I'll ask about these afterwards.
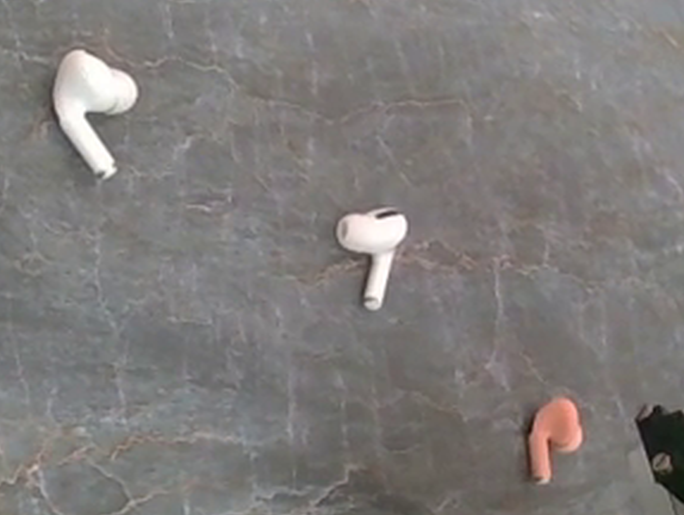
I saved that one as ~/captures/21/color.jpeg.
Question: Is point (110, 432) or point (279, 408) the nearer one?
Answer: point (110, 432)

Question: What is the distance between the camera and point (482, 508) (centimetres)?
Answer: 32.6

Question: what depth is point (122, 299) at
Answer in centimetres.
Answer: 24.9

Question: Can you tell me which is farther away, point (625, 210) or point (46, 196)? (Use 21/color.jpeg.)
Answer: point (625, 210)

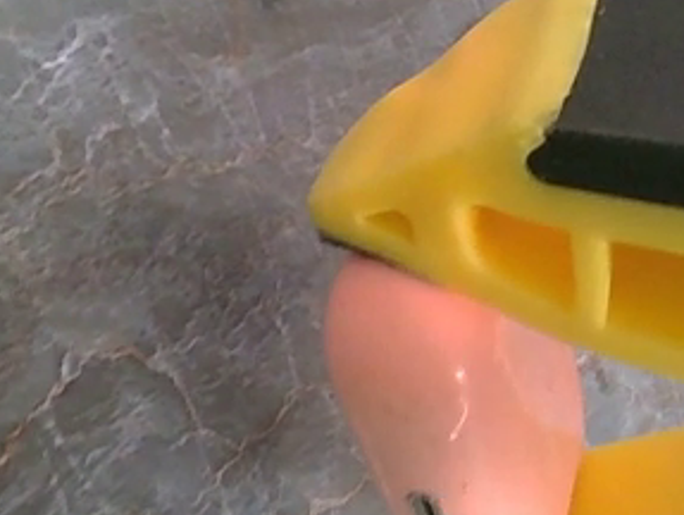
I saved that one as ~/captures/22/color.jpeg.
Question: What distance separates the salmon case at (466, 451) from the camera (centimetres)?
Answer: 10.2

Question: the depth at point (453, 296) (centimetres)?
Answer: 9.8

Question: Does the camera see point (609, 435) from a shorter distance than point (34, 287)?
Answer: no

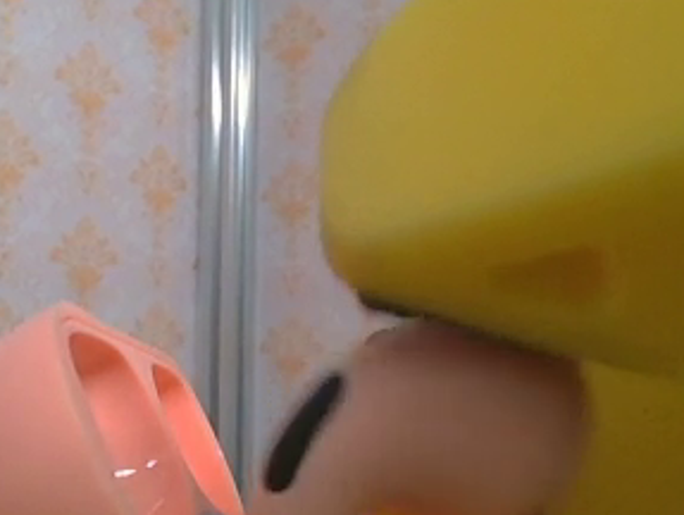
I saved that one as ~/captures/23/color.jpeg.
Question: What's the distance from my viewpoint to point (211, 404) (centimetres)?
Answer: 73.1

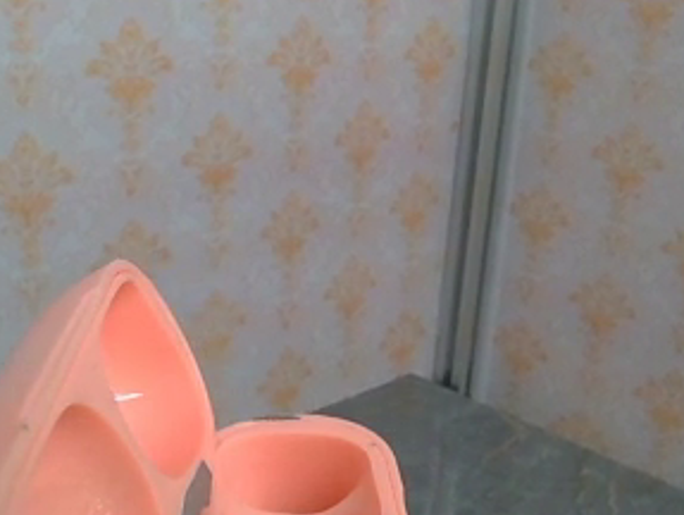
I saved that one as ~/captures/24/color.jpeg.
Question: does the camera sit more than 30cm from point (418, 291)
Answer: yes

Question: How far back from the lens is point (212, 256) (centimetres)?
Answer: 65.4

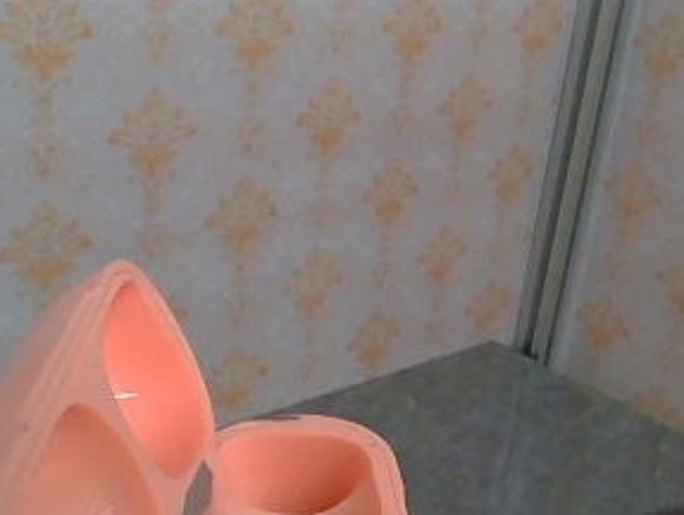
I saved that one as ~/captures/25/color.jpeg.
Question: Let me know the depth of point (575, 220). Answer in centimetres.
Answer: 84.7

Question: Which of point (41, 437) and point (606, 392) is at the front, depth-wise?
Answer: point (41, 437)

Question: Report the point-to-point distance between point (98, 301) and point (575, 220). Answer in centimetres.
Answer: 80.2

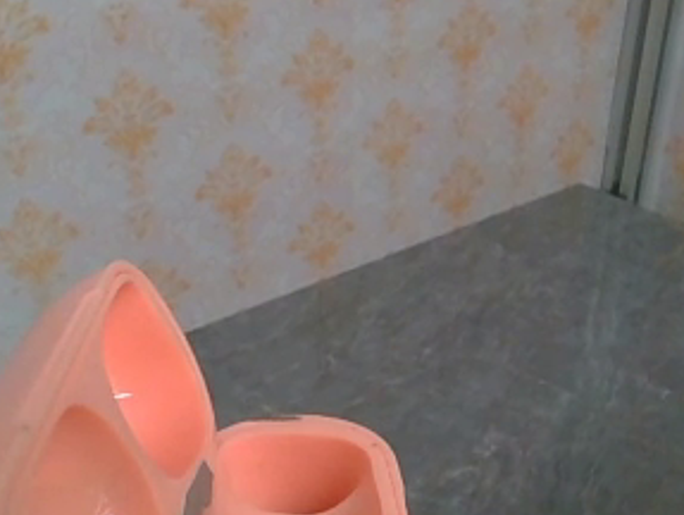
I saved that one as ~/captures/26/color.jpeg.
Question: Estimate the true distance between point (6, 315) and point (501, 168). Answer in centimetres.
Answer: 43.4

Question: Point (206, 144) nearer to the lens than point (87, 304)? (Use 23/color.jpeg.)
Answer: no

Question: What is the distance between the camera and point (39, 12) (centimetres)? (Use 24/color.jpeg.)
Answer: 51.8

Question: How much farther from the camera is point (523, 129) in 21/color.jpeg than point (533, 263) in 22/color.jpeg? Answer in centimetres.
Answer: 30.5

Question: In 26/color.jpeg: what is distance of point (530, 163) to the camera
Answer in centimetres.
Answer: 82.9

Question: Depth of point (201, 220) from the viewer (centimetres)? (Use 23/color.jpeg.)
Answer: 74.5

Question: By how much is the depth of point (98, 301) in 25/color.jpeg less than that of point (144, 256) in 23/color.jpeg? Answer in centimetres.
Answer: 61.7

